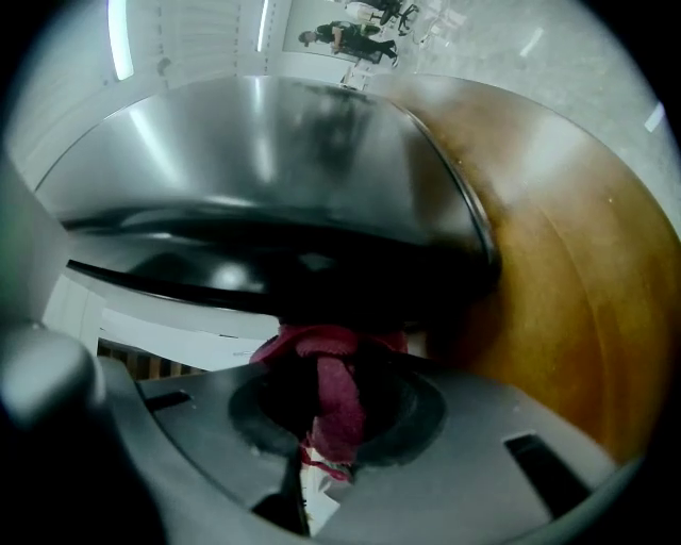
How far does the camera sit from point 210,363 (meters)? Digits only.
0.782
Can you tell how far point 200,366 is from the camera (meters)? Digits only.
0.743
How much distance lies between point 210,363 and point 200,366, point to point (meters)? Digits only.
0.070
Find the depth of point 212,362. Measure in meters. Digits only.
0.793
